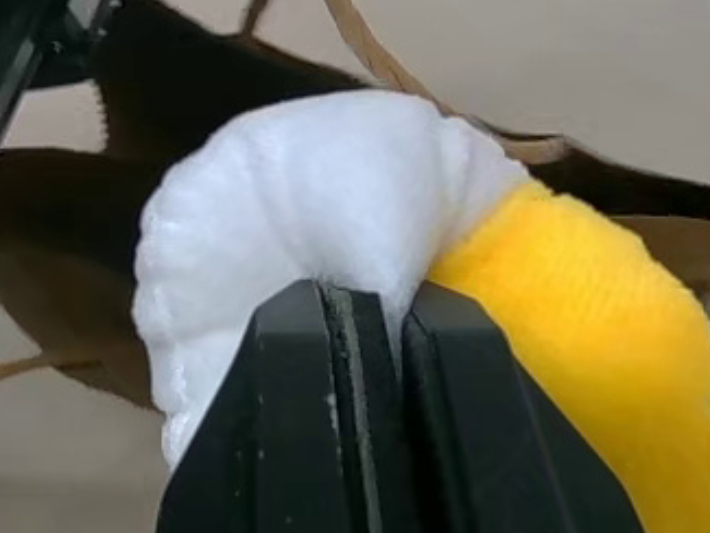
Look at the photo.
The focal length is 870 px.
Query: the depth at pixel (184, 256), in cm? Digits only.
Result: 10.7
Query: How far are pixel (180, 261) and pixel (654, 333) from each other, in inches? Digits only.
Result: 2.3
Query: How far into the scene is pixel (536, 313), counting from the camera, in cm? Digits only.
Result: 10.5
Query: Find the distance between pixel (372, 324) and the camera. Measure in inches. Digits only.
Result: 3.4
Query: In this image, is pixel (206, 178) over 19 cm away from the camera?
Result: no
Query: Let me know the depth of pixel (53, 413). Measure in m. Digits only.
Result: 0.268
